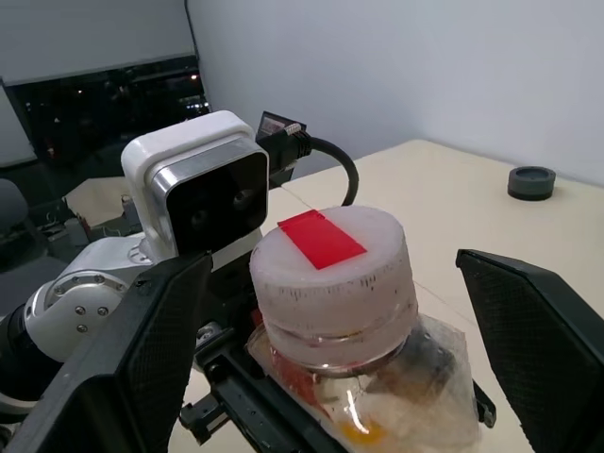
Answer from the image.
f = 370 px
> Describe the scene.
A clear container with a whitish lid marked by a red strip is between two black gripper fingers, with clear plastic around it. A white and black robot arm with a camera-like unit is on the left. Behind are a pale tabletop with a small round black object, a plain wall and a dark window.
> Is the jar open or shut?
The jar is shut, with its lid on.
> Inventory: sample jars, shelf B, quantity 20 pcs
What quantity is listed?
20 pcs
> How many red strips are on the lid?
One
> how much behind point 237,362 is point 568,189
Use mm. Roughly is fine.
427
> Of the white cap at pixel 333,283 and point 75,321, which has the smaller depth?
white cap at pixel 333,283
